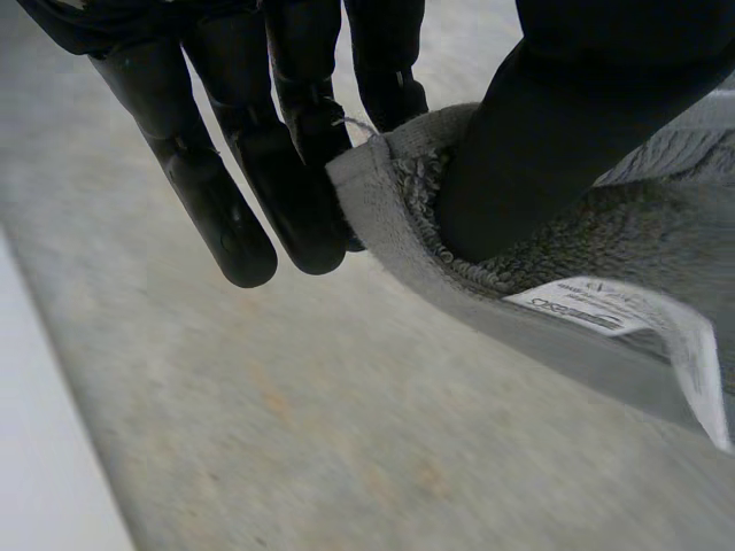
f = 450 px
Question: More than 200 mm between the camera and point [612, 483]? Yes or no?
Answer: Yes

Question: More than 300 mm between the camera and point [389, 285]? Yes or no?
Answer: Yes

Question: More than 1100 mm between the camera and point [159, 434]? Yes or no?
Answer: No

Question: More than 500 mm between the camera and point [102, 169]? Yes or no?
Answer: Yes

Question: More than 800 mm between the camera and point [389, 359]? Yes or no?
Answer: No

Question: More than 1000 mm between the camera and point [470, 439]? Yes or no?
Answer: No

